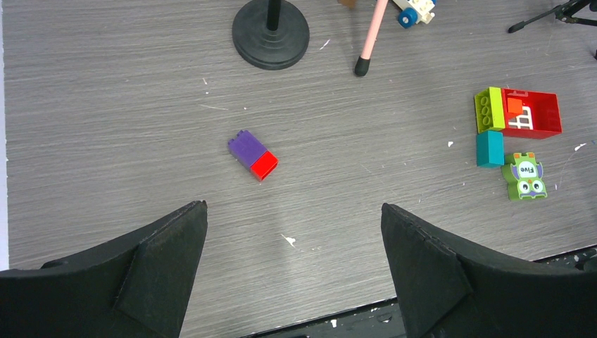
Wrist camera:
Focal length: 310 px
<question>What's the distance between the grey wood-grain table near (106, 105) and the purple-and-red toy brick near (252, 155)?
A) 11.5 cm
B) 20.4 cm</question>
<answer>B)</answer>
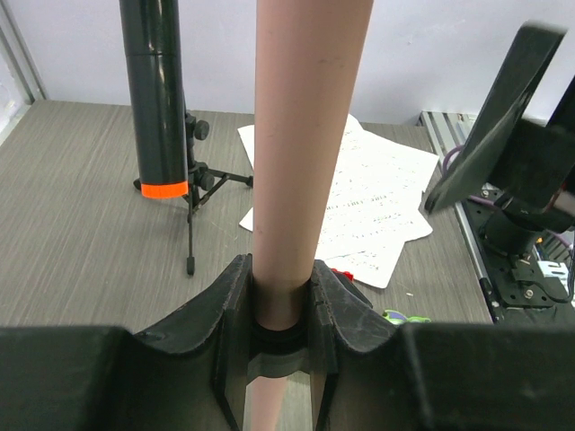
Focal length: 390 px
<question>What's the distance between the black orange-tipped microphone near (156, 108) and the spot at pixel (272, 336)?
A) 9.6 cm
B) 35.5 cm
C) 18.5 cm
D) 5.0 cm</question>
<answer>C)</answer>
